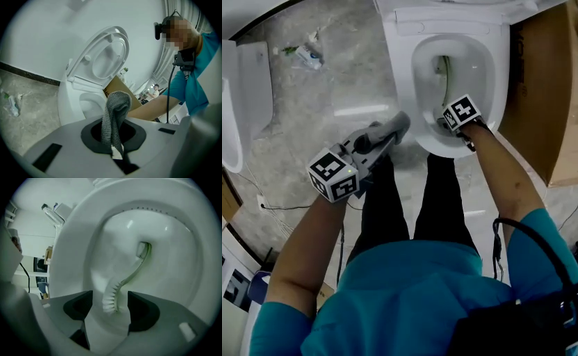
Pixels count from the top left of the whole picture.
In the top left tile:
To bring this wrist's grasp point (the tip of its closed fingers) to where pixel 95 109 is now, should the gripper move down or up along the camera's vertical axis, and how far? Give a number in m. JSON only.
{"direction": "down", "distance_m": 0.171}

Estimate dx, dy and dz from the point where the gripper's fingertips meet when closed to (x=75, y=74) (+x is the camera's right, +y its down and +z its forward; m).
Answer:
(-0.227, -0.140, 0.172)

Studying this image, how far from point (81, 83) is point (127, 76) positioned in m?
1.170

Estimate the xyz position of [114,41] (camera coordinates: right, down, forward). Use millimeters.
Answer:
(27, -320, 283)

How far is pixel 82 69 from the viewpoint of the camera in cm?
29.5

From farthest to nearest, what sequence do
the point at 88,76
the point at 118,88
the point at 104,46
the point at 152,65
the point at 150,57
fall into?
1. the point at 152,65
2. the point at 150,57
3. the point at 118,88
4. the point at 88,76
5. the point at 104,46

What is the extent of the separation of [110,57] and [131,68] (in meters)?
0.900

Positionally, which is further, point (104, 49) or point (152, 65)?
point (152, 65)

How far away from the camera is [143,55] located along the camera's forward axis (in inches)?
39.01

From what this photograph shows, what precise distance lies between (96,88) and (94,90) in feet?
0.113

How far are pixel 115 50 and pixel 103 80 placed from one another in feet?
0.928

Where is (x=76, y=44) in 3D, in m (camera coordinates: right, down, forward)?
(-0.333, -0.423, 0.362)

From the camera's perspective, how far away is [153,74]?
272.2 centimetres

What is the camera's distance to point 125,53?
414 millimetres

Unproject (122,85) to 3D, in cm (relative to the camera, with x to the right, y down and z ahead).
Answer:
(11.8, -2.7, 54.3)

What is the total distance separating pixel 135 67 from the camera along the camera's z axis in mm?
1208

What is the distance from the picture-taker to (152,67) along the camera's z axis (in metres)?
1.853

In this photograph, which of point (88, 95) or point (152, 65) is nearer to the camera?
point (88, 95)

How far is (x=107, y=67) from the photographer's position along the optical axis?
1.538ft

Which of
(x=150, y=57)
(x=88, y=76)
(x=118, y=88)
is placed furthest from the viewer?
(x=150, y=57)

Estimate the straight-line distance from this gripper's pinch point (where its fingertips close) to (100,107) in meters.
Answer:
0.441

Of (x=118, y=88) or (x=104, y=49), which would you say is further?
(x=118, y=88)

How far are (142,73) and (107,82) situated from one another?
175.6cm

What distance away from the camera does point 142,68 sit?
1433mm

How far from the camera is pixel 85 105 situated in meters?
0.443

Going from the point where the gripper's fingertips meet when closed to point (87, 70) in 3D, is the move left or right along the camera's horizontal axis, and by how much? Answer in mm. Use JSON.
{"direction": "left", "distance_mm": 167}

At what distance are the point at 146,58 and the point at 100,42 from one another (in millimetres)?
1447
